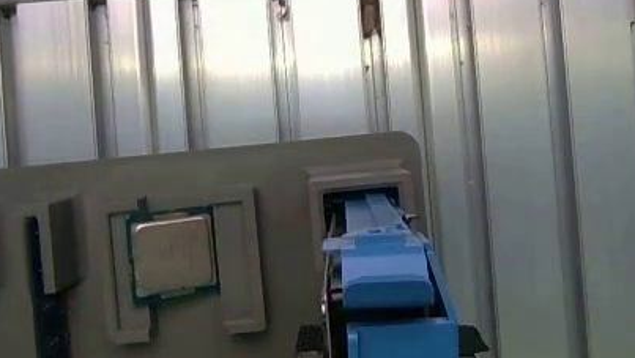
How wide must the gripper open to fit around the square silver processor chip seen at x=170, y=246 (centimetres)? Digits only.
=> 3.2
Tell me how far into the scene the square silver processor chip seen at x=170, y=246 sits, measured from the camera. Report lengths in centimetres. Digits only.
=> 25.5
